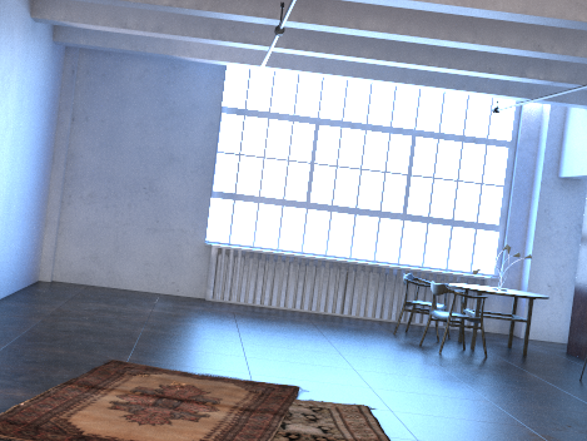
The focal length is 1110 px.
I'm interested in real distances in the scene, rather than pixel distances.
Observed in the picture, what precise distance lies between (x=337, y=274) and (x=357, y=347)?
403 centimetres

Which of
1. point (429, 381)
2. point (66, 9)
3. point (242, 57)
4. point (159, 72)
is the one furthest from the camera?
point (159, 72)

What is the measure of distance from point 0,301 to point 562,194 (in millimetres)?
8682

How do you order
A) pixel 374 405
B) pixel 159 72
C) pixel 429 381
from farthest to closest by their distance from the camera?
1. pixel 159 72
2. pixel 429 381
3. pixel 374 405

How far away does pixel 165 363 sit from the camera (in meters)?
9.92

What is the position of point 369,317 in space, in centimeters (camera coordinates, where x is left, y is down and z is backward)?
(-116, 149, -1711)

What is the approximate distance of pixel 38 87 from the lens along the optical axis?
47.5 feet

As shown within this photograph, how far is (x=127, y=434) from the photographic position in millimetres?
6694

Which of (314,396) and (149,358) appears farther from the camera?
(149,358)

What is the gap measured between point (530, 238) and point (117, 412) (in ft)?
36.6

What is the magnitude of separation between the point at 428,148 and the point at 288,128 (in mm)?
2213

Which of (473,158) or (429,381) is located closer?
(429,381)

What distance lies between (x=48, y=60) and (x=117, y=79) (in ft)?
6.57

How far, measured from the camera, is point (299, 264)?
56.1 ft

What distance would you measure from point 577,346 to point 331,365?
5297 millimetres

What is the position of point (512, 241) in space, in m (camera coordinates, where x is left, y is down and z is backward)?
(-3.40, 0.32, -17.51)

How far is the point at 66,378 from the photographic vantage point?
8.50 metres

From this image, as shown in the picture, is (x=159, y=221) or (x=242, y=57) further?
(x=159, y=221)

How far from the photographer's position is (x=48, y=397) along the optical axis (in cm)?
750

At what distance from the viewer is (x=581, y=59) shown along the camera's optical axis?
12.0 m

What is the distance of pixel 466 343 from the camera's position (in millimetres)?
15208

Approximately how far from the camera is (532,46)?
11.8 m

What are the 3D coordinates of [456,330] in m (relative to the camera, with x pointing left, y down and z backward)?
(-2.48, 1.68, -17.15)
